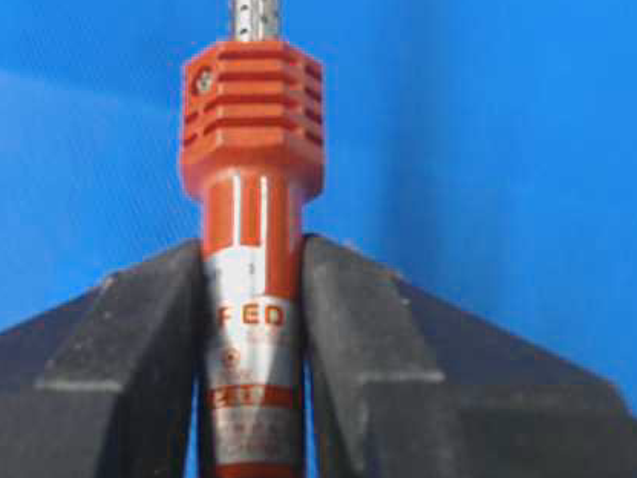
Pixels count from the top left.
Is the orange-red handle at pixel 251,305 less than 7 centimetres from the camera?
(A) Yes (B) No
B
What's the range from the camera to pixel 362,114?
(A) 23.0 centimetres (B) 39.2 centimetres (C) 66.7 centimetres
A
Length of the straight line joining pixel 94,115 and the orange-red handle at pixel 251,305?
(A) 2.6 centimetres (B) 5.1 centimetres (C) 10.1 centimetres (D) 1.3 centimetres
C
